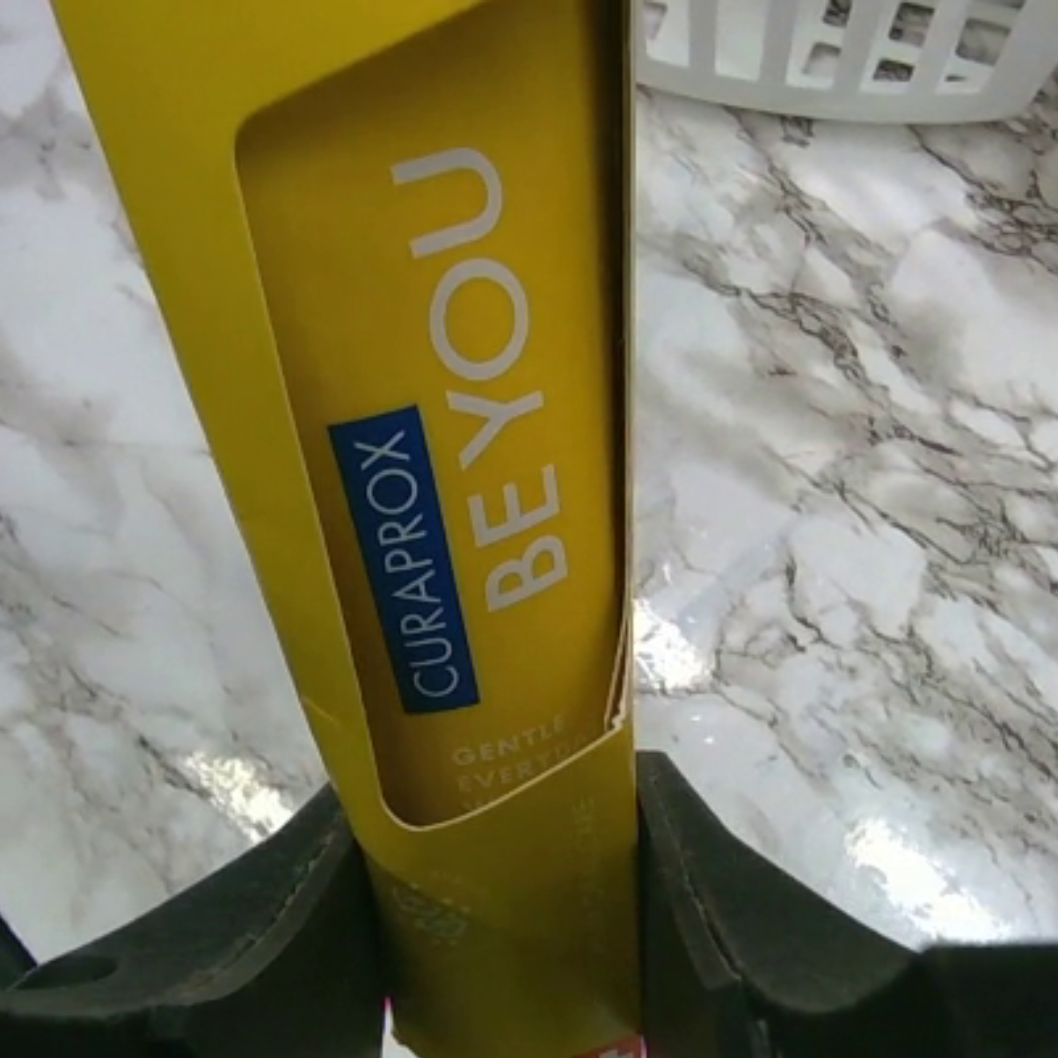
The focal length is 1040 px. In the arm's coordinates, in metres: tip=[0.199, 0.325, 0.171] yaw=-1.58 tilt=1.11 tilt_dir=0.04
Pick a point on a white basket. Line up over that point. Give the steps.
White basket: pixel (824, 59)
Spot straight below the gripper: (516, 775)
Offset right in the picture ≈ 0.073 m
Offset up in the picture ≈ 0.217 m
Picture right, in the arm's axes = (cos(yaw), sin(yaw)) = (cos(-1.58), sin(-1.58)) = (-0.009, -1.000)
Picture up, in the arm's axes = (-sin(yaw), cos(yaw)) = (1.000, -0.009)
Move = offset right × picture right + offset up × picture up = 0.073 × (-0.009, -1.000) + 0.217 × (1.000, -0.009) = (0.216, -0.075) m
Target = tip + move = (0.199, 0.325) + (0.216, -0.075) = (0.415, 0.250) m
Length of the move = √(0.216² + (-0.075)²) = 0.229 m
Lined up to begin with (within 0.02 m)? 0.229 ≥ 0.02, so no
